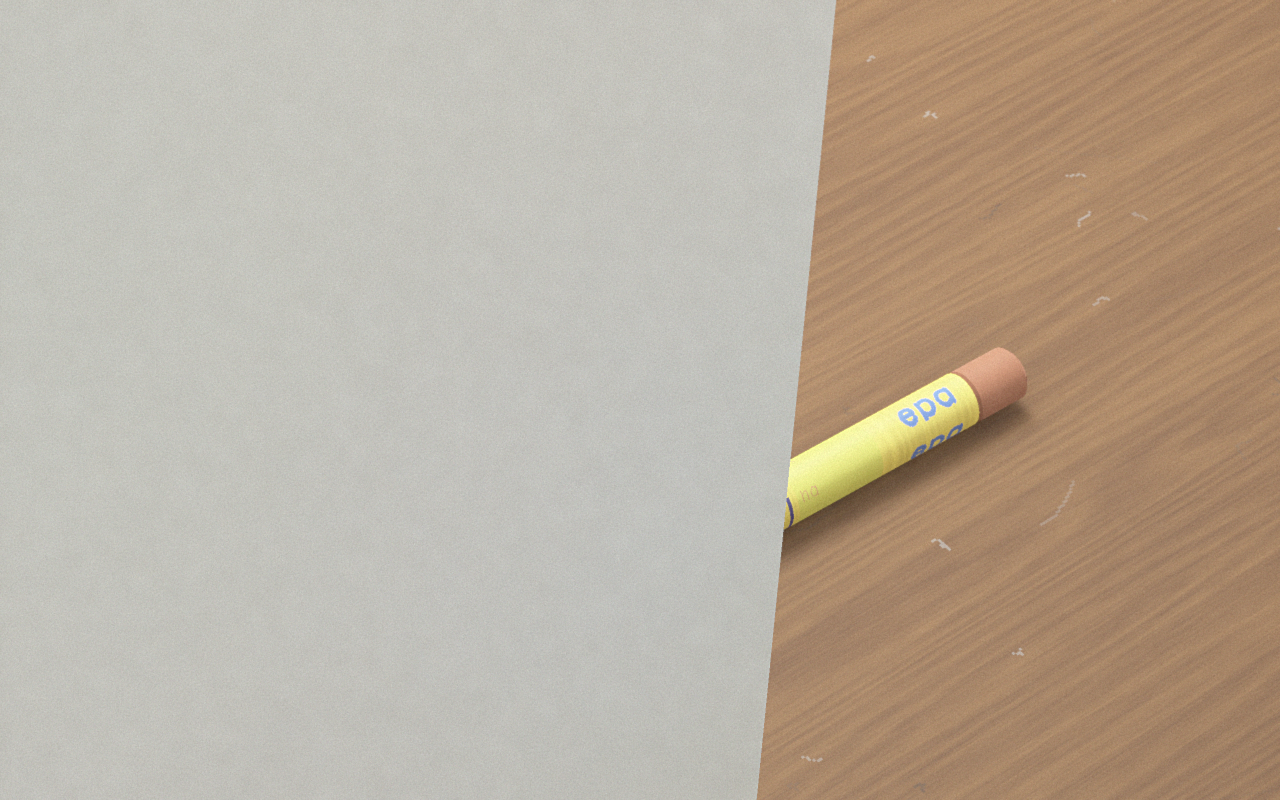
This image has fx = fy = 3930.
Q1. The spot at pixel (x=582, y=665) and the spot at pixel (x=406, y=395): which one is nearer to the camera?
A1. The spot at pixel (x=406, y=395)

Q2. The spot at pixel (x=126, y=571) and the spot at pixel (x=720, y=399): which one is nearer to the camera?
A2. The spot at pixel (x=126, y=571)

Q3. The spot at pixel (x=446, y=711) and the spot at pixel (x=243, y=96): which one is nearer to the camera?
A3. The spot at pixel (x=243, y=96)

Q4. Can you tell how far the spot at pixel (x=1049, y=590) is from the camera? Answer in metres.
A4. 0.764 m

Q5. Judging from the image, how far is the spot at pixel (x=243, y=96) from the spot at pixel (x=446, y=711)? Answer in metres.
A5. 0.125 m

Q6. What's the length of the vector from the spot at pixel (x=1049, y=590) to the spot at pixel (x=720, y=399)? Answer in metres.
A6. 0.264 m

